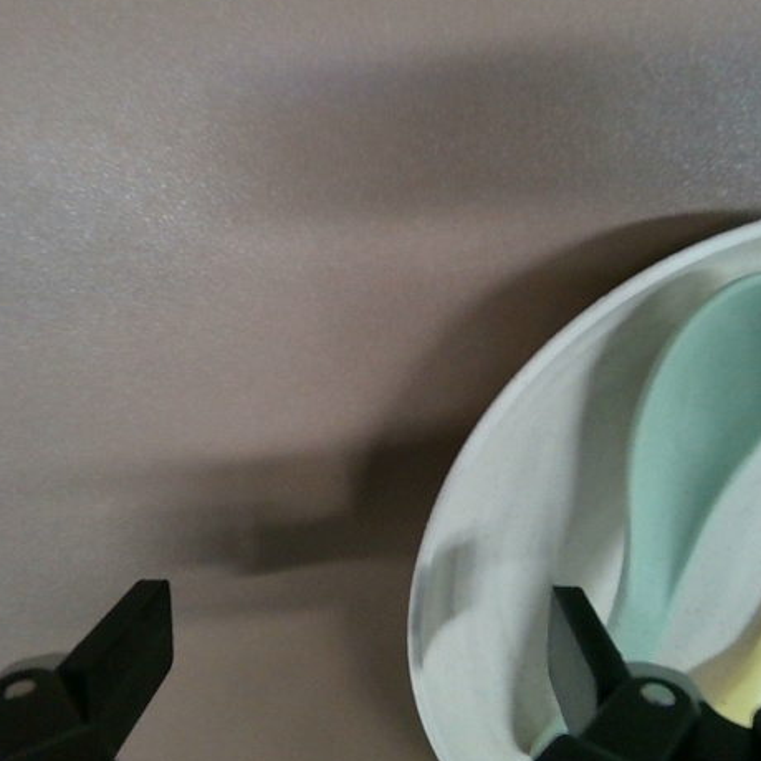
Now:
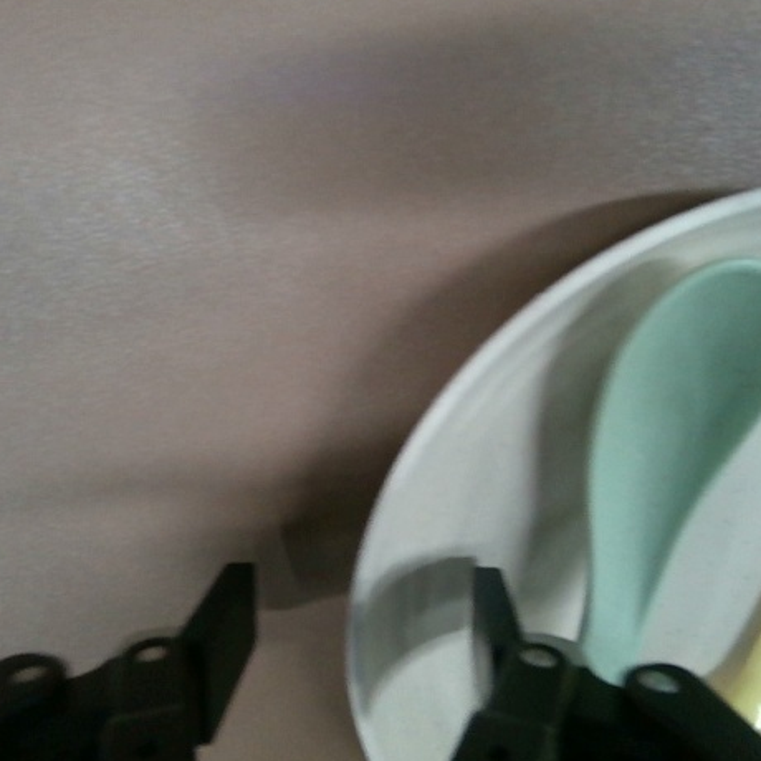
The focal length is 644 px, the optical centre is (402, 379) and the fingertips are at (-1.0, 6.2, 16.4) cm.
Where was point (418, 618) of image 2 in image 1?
[464, 588]
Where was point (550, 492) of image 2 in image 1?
[588, 478]
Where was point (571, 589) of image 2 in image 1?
[604, 566]
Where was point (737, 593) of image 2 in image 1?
[752, 576]
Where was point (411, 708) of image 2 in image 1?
[453, 659]
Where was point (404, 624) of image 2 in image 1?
[453, 587]
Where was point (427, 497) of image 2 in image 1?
[480, 476]
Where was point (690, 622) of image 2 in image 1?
[710, 602]
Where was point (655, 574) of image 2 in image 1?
[684, 556]
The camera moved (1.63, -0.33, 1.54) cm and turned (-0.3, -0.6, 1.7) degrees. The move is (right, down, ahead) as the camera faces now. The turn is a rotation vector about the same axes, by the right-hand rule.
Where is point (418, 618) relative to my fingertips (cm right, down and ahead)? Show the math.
Same point in image 1: (464, 588)
Lens distortion: small
Without the rotation = (464, 588) rotated by (0.3, 0.6, -1.7) degrees = (477, 582)
Disparity in x = 477 - 418 = 59 px
Pixels from centre = 477 - 402 = 75 px
Depth = (focal length × move right - pixels from centre × move ahead) / disparity = (644 × 1.63 - 75 × 1.54) / 59 = (1049.72 - 115.5) / 59 = 934.22 / 59 = 15.8 cm
Right of the camera = (x - centre x) × depth / focal length = (418 - 402) × 15.8 / 644 = 0.4 cm
Down from the camera = (y - centre y) × depth / focal length = (618 - 379) × 15.8 / 644 = 5.9 cm
From the fingertips = (right, down, depth) - fingertips = (0.4, 5.9, 15.8) - (-1.0, 6.2, 16.4) = (1.4, -0.3, -0.6) cm
Between the fingers? yes
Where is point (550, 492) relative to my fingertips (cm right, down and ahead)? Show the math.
Same point in image 1: (588, 478)
Lens distortion: small
Without the rotation = (588, 478) rotated by (0.3, 0.6, -1.7) degrees = (598, 469)
Disparity in x = 598 - 550 = 48 px
Pixels from centre = 598 - 402 = 196 px
Depth = (focal length × move right - pixels from centre × move ahead) / disparity = (644 × 1.63 - 196 × 1.54) / 48 = (1049.72 - 301.84) / 48 = 747.88 / 48 = 15.6 cm
Right of the camera = (x - centre x) × depth / focal length = (550 - 402) × 15.6 / 644 = 3.6 cm
Down from the camera = (y - centre y) × depth / focal length = (492 - 379) × 15.6 / 644 = 2.7 cm
From the fingertips = (right, down, depth) - fingertips = (3.6, 2.7, 15.6) - (-1.0, 6.2, 16.4) = (4.6, -3.5, -0.8) cm
Between the fingers? no
